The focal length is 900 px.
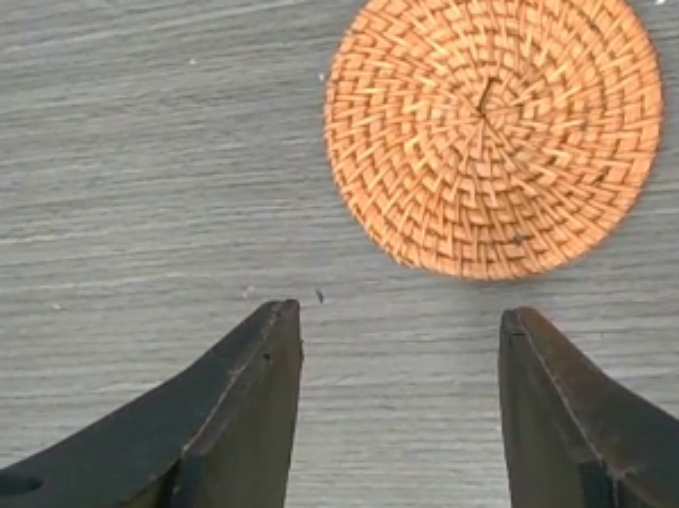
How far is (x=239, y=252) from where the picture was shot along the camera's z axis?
0.290 m

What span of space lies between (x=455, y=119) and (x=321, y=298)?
70mm

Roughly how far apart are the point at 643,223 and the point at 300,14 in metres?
0.123

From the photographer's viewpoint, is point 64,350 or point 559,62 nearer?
point 559,62

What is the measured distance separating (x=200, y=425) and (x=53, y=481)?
2.0 cm

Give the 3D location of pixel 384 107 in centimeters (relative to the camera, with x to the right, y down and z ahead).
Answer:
(1.4, -4.4, 26.4)

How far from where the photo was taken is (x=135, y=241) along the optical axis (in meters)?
0.303

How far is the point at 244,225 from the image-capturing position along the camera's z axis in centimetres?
28.9

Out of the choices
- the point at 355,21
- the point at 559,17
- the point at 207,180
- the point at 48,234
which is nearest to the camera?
the point at 559,17

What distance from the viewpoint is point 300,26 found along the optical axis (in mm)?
279

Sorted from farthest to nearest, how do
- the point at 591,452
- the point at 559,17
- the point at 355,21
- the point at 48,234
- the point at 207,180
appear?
the point at 48,234 → the point at 207,180 → the point at 355,21 → the point at 559,17 → the point at 591,452

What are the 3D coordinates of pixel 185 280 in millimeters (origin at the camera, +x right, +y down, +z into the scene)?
(-50, 8, 297)

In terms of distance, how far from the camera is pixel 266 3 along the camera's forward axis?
0.926 feet

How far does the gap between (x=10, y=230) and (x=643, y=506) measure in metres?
0.293

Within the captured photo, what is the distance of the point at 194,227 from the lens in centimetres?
29.5

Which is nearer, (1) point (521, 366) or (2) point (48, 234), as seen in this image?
(1) point (521, 366)

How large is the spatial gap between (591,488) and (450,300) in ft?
0.634

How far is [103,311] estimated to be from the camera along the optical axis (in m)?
0.308

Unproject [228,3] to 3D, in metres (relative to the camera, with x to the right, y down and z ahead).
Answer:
(-0.035, -0.081, 0.287)

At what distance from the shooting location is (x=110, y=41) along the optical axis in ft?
0.993

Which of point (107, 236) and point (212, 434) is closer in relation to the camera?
point (212, 434)

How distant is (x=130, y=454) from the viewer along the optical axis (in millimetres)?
86

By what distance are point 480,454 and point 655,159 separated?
0.100 meters
